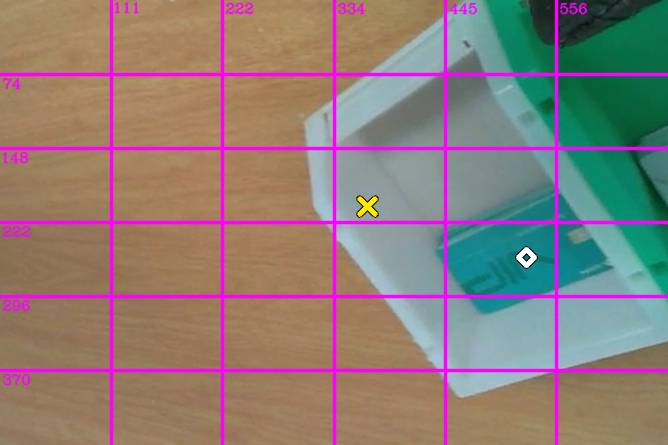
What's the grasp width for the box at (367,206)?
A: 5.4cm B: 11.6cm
B: 11.6cm

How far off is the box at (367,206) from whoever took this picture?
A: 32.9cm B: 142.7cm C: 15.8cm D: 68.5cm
A: 32.9cm

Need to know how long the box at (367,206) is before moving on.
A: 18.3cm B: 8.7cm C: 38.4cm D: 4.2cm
A: 18.3cm

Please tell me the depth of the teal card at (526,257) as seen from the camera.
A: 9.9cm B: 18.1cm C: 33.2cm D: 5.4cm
C: 33.2cm

